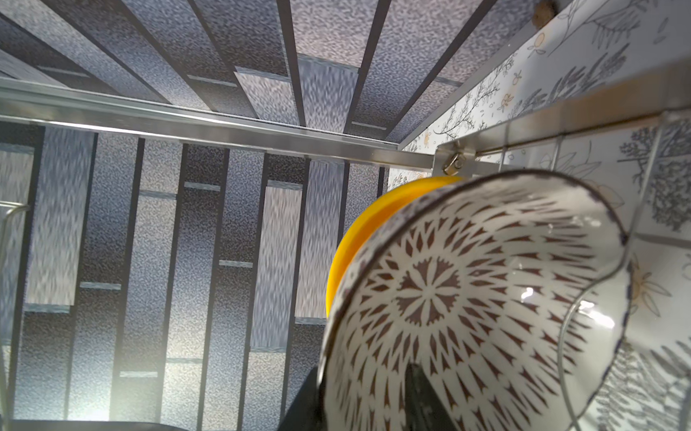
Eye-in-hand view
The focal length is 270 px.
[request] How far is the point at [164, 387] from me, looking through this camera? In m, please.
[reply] 0.603 m
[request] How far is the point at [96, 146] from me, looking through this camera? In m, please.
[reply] 0.601 m
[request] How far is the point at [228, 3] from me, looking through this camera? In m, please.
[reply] 0.292 m
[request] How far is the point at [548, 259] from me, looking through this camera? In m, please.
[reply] 0.102 m
